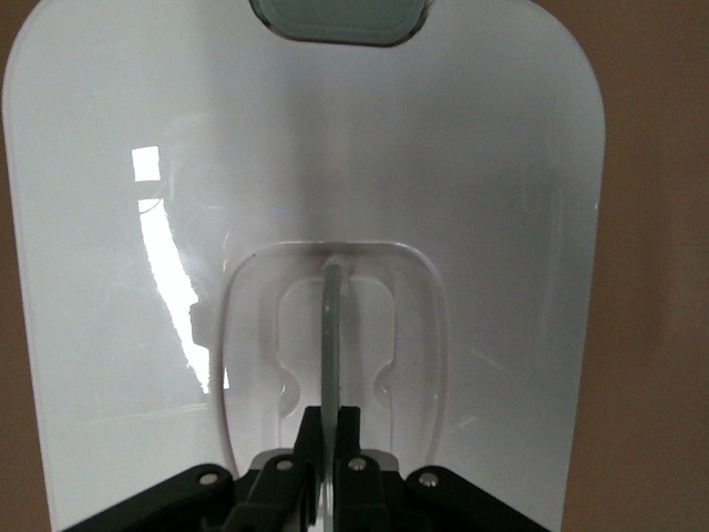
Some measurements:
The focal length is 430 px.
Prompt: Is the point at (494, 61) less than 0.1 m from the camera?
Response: No

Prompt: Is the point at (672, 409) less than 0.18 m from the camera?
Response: No

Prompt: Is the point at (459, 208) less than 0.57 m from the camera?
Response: Yes

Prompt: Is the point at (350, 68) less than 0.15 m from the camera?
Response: No

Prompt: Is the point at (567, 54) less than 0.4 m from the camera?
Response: Yes

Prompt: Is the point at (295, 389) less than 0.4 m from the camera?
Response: Yes

